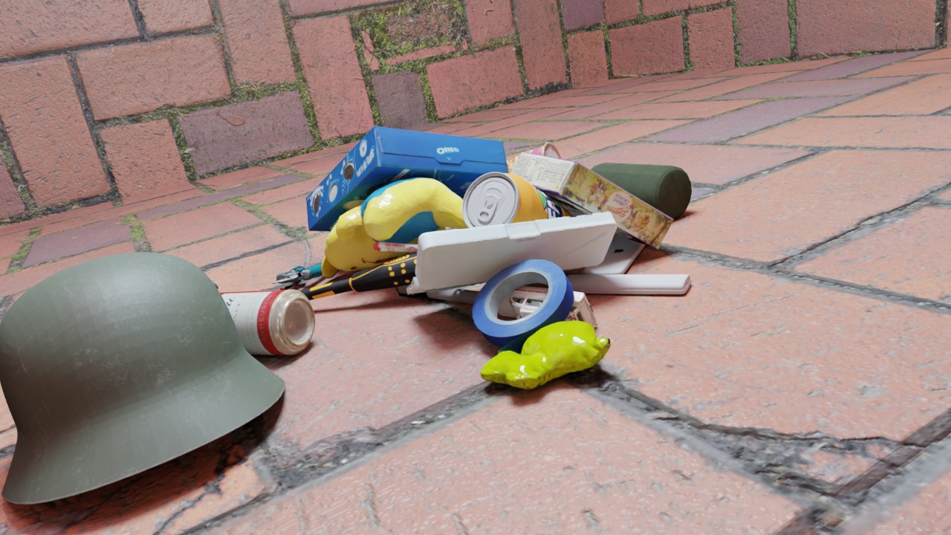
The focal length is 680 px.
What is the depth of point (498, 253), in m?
0.67
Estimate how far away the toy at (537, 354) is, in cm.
54.5
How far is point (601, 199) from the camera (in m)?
0.78
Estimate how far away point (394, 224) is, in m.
0.83
